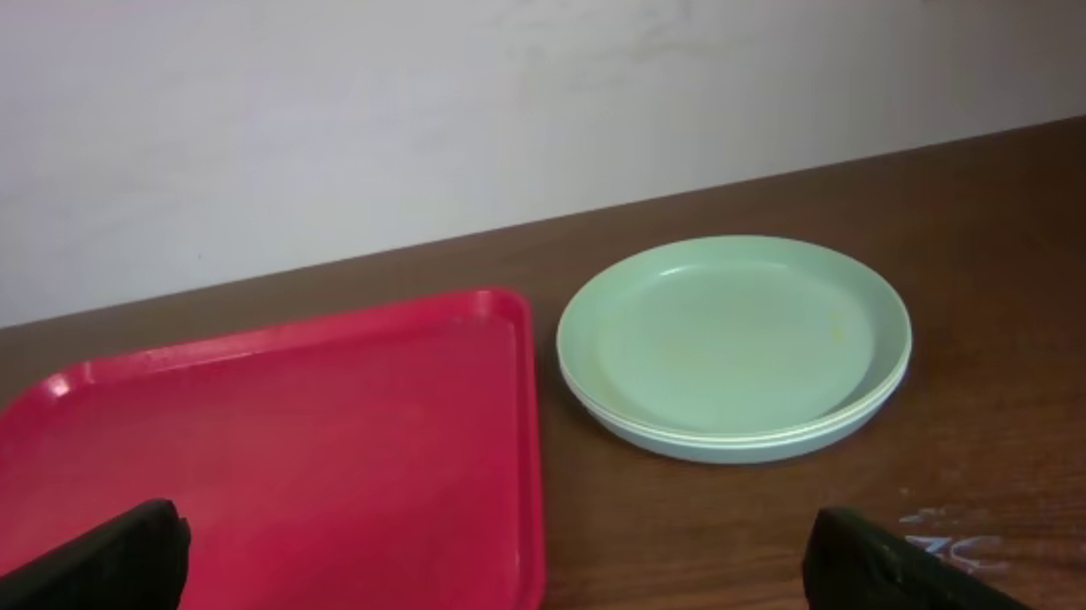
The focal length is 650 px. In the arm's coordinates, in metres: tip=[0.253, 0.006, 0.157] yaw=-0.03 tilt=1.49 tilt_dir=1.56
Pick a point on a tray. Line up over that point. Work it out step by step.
Tray: at (330, 432)
Spot straight below the gripper: below the picture
Gap right in the picture ~ -0.143 m
Gap up in the picture ~ 0.247 m
Picture right, in the arm's axes = (cos(yaw), sin(yaw)) = (cos(-0.03), sin(-0.03)) = (1.000, -0.030)
Picture up, in the arm's axes = (-sin(yaw), cos(yaw)) = (0.030, 1.000)
Move = gap right * picture right + gap up * picture up = -0.143 * (1.000, -0.030) + 0.247 * (0.030, 1.000) = (-0.136, 0.251) m
Goal = tip + move = (0.253, 0.006) + (-0.136, 0.251) = (0.117, 0.257) m
Distance to move = sqrt((-0.136)**2 + 0.251**2) = 0.285 m
Lined up before the move (within 0.02 m)? 0.285 >= 0.02, so no
